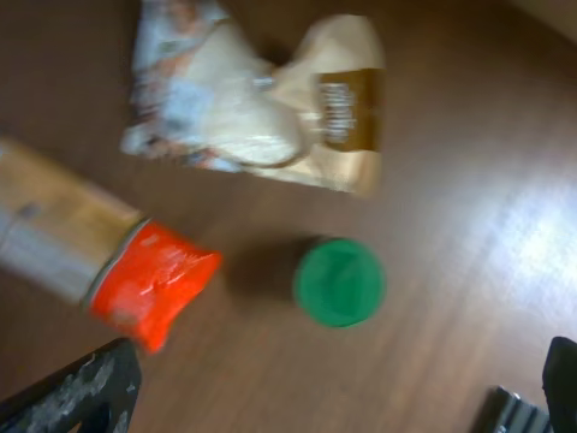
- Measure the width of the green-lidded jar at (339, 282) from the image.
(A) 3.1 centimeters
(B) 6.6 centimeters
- (B) 6.6 centimeters
